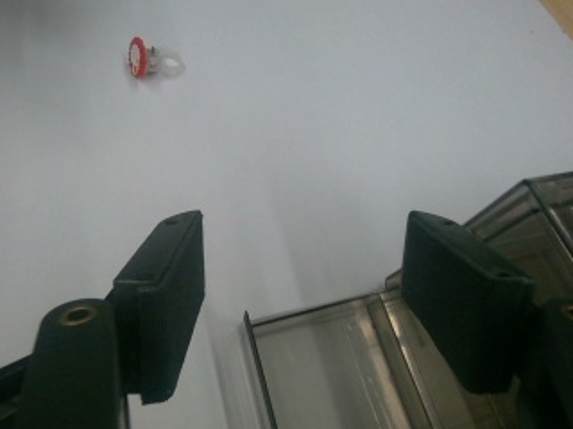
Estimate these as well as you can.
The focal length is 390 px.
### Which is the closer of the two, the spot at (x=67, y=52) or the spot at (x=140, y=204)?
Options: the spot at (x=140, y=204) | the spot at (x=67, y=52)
the spot at (x=140, y=204)

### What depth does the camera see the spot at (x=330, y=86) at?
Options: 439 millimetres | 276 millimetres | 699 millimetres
276 millimetres

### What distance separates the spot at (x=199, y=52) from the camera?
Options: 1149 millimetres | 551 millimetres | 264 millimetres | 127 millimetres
264 millimetres

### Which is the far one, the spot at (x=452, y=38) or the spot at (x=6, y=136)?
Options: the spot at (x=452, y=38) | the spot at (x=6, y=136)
the spot at (x=452, y=38)

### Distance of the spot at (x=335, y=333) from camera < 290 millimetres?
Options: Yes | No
Yes

